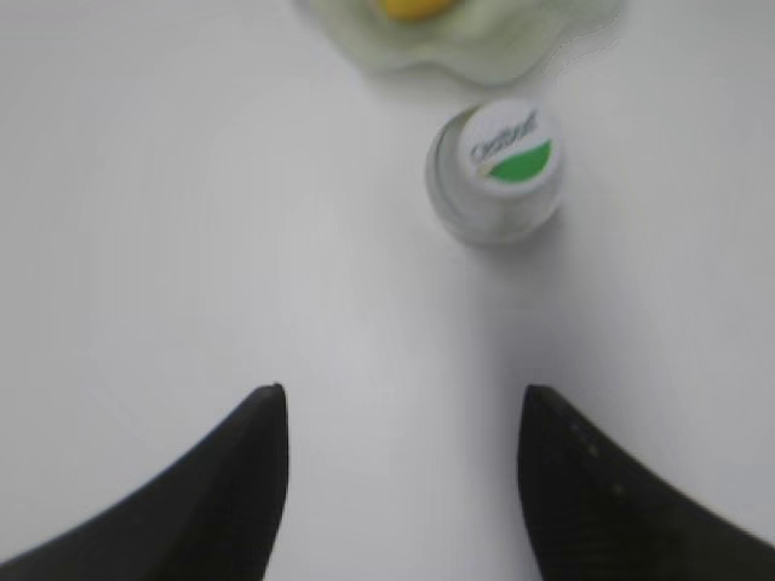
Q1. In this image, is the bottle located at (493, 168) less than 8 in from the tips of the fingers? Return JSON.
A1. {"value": true}

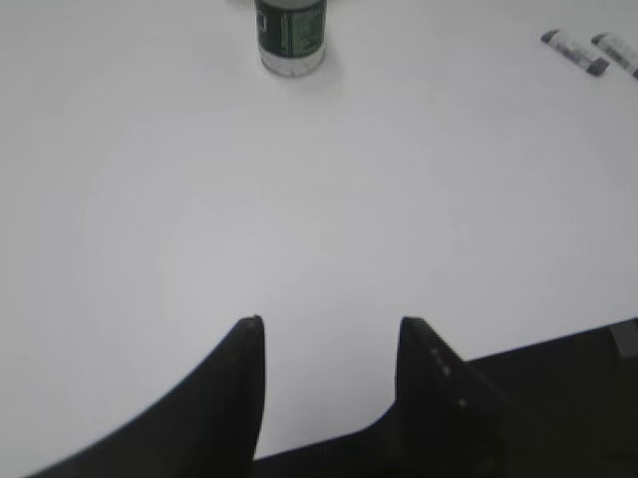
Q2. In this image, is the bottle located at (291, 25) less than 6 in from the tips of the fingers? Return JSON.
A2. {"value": false}

